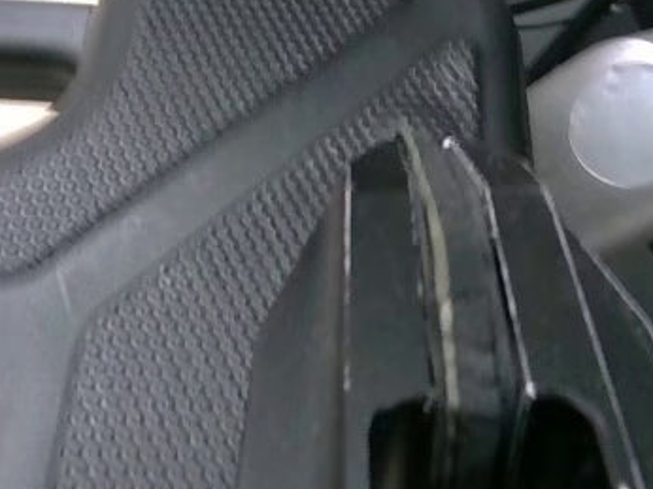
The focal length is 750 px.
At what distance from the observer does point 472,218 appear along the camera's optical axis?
6.9 centimetres

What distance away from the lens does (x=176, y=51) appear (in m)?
0.120

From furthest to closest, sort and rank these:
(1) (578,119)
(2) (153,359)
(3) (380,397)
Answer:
(1) (578,119) > (2) (153,359) > (3) (380,397)

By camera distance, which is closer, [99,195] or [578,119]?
[99,195]

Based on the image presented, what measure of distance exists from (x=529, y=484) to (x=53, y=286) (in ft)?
0.234

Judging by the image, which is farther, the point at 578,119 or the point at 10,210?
the point at 578,119

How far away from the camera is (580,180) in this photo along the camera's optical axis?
32.6 cm

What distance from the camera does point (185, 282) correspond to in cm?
10.5

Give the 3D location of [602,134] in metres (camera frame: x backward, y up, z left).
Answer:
(-0.317, 0.048, -0.123)

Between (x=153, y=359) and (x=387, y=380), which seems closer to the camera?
(x=387, y=380)

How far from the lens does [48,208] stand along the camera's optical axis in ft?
0.362

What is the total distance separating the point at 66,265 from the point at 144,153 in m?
0.019

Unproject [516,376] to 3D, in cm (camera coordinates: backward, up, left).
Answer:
(-5.9, -1.0, -1.5)

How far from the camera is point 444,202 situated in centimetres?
7.1

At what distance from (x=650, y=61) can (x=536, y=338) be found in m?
0.287

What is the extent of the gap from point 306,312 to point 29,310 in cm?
5.4

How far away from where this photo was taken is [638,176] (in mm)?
313

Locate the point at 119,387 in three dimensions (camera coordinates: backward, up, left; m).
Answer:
(-0.099, -0.018, 0.026)

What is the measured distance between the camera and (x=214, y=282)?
0.104m

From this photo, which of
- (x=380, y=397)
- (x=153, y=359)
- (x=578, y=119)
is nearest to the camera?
(x=380, y=397)

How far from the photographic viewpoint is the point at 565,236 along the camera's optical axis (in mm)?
69

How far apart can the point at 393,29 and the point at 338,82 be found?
0.55 inches
